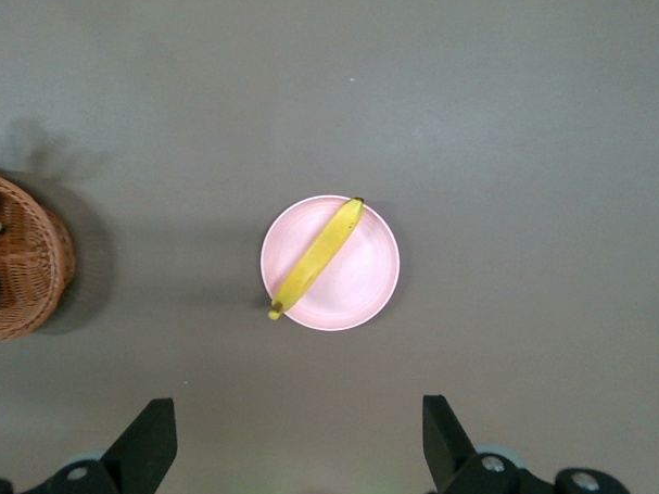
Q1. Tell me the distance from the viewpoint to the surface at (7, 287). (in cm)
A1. In camera coordinates, the surface at (7, 287) has a depth of 64.6 cm.

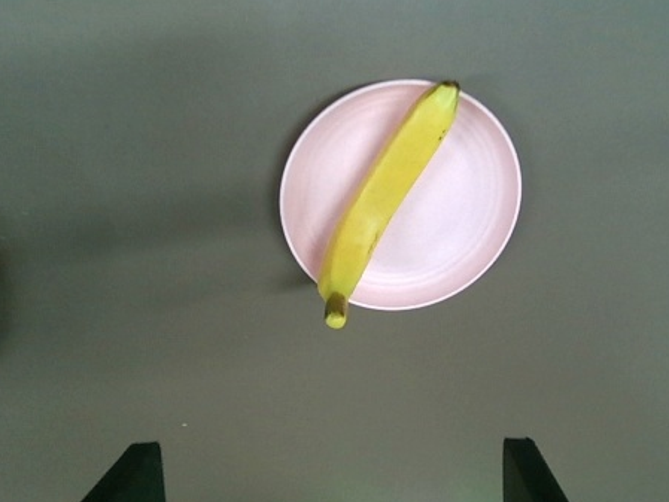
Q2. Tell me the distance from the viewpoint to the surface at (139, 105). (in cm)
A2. In camera coordinates, the surface at (139, 105) has a depth of 44.5 cm.

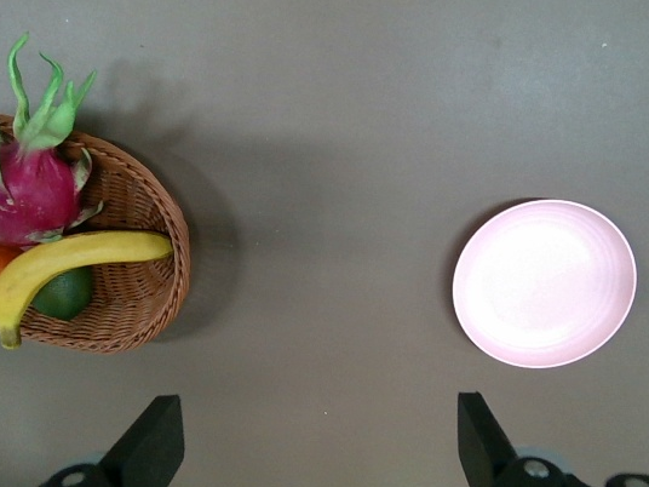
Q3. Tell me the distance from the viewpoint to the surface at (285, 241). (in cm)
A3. In camera coordinates, the surface at (285, 241) has a depth of 54.9 cm.

